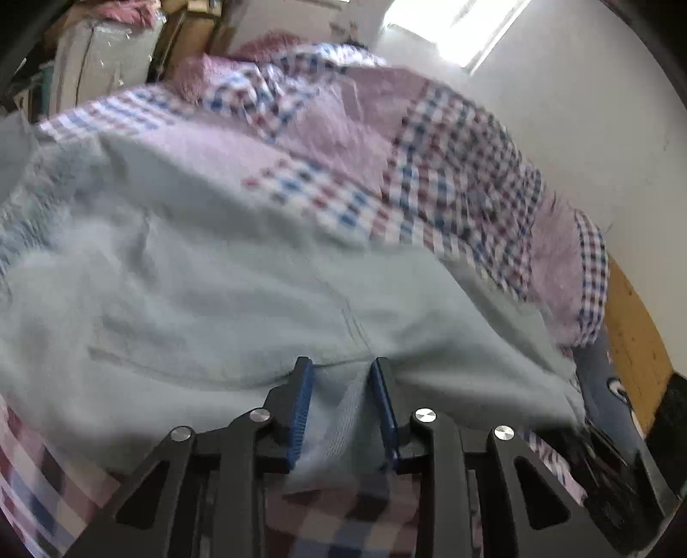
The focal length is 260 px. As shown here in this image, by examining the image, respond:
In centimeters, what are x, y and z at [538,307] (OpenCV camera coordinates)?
(58.3, 2.9, 60.8)

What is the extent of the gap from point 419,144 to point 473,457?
26.49 inches

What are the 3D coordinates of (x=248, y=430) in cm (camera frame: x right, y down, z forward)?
(-2.7, 4.0, 6.9)

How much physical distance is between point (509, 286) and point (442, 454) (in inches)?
26.47

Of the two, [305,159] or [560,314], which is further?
[560,314]

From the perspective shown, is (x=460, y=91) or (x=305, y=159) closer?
(x=305, y=159)

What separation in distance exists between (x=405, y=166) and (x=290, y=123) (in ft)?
0.87

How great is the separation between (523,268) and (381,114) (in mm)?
557

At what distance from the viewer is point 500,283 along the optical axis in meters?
0.56

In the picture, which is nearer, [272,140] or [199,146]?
[199,146]

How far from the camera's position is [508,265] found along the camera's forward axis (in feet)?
1.92

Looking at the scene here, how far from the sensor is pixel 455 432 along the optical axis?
0.07 m

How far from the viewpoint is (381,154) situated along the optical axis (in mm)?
508

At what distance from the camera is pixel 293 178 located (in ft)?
1.27

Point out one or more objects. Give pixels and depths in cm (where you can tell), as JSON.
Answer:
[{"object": "checked quilt", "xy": [451, 180], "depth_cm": 56.0}, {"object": "pale green fleece garment", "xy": [206, 275]}]

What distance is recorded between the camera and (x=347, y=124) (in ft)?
1.61

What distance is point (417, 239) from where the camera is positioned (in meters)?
0.45

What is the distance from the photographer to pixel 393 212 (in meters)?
0.48
